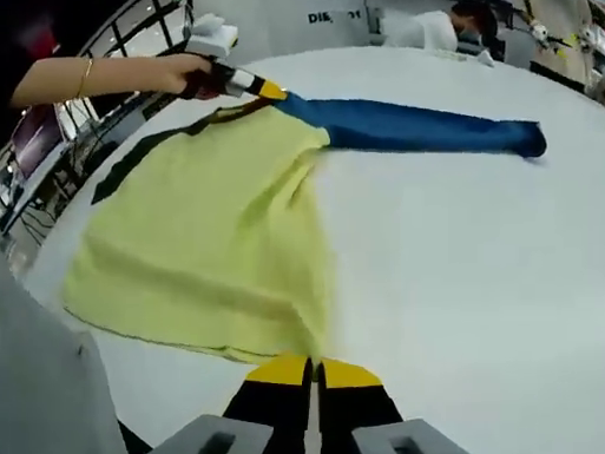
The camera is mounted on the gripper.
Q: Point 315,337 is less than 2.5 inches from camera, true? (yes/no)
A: No.
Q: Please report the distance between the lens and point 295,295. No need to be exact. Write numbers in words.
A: Six inches.
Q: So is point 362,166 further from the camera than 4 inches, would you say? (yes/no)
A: Yes.
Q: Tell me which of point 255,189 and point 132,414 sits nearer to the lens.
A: Point 132,414.
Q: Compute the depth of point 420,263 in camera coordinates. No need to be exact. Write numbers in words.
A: Six inches.
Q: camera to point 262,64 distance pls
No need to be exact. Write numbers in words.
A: Thirty-three inches.
